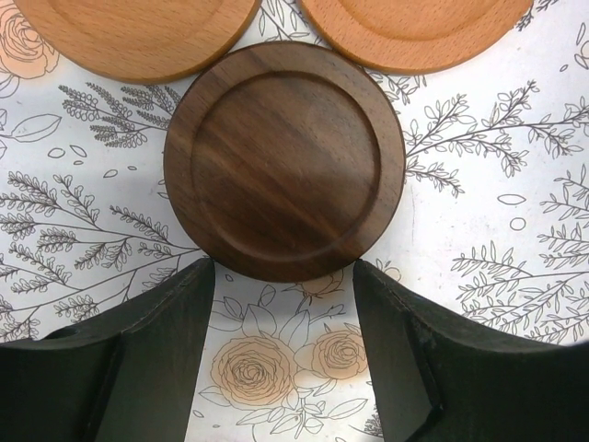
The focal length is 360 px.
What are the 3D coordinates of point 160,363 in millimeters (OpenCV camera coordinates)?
(-31, 34, 89)

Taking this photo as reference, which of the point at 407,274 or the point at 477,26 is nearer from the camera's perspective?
the point at 477,26

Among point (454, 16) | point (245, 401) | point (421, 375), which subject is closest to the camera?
point (421, 375)

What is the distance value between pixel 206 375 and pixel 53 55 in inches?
5.64

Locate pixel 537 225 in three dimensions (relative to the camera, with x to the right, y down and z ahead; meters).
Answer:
(0.103, 0.000, 0.147)

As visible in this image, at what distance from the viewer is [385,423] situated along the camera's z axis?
0.337ft

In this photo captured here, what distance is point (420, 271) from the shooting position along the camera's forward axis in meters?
0.152

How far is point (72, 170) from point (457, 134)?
15.0cm

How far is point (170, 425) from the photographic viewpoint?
0.097 meters

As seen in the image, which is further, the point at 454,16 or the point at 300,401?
the point at 300,401

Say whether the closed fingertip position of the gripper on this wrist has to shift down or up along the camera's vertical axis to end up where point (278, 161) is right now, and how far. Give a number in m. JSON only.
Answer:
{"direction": "up", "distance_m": 0.041}

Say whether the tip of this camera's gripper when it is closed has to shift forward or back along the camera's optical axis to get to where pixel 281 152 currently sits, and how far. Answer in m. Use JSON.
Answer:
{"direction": "back", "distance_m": 0.018}

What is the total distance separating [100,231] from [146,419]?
90 millimetres

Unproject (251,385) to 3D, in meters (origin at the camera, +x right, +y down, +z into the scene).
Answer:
(-0.017, 0.075, 0.168)

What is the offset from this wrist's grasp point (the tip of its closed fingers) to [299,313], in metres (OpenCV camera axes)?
(0.007, 0.021, 0.008)

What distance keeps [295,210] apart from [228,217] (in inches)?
1.01

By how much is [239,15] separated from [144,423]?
0.400 ft

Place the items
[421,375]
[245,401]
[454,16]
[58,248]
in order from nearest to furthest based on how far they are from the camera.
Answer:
1. [421,375]
2. [454,16]
3. [58,248]
4. [245,401]

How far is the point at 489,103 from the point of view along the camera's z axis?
5.27 inches

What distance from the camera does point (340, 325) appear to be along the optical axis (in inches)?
6.27

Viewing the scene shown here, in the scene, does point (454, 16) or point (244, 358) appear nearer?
point (454, 16)

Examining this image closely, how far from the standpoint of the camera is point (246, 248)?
141 millimetres

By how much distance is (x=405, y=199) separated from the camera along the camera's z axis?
144 millimetres

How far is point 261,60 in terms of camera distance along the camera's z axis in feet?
0.393

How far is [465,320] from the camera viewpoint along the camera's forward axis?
0.278ft

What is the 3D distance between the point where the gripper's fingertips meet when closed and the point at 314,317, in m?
0.028

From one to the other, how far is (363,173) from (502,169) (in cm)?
5.7
